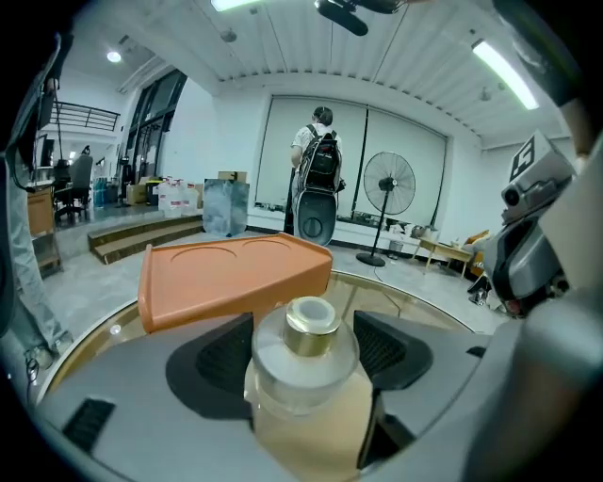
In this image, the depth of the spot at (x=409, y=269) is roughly 1773 mm.
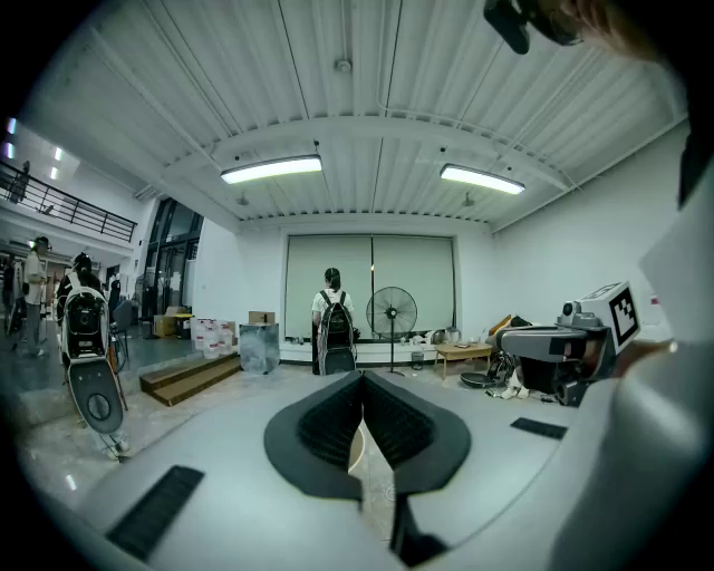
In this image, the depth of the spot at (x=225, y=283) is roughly 3193 mm.
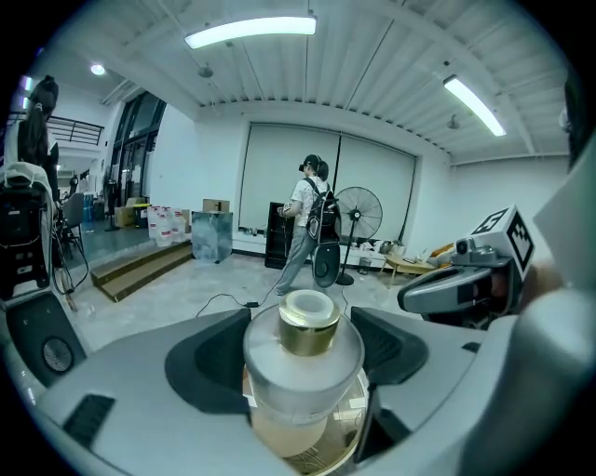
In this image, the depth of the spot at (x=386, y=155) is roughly 2413 mm.
